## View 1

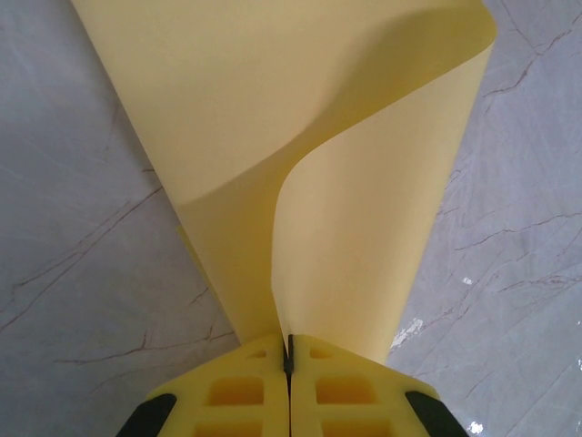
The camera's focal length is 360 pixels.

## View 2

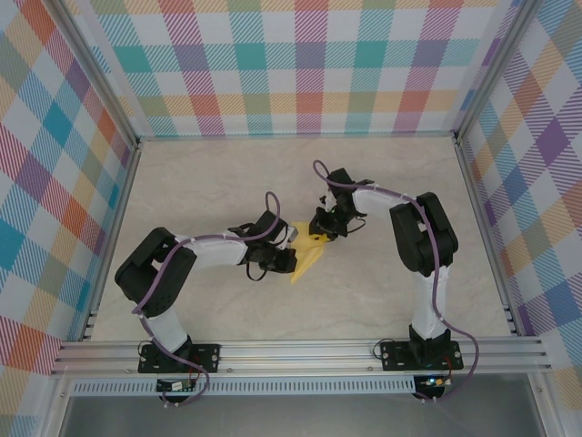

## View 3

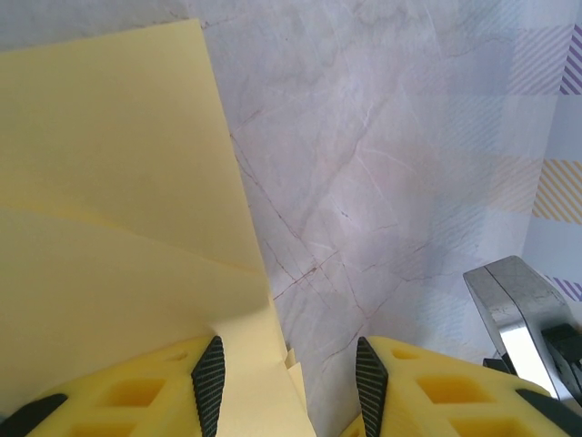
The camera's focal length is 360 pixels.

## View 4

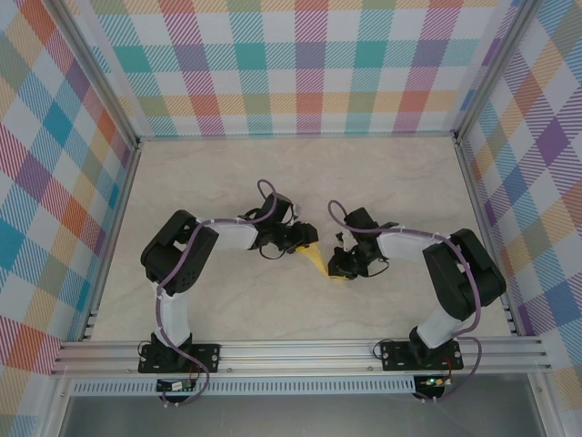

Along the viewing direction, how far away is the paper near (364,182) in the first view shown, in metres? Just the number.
0.101

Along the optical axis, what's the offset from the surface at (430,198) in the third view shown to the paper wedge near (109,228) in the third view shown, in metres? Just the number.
-0.122

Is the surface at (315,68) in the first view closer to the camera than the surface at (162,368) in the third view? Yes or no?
No.

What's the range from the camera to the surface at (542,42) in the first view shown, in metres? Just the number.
0.130

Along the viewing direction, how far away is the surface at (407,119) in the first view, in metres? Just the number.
0.106

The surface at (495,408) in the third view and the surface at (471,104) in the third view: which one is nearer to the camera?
surface at (495,408) in the third view

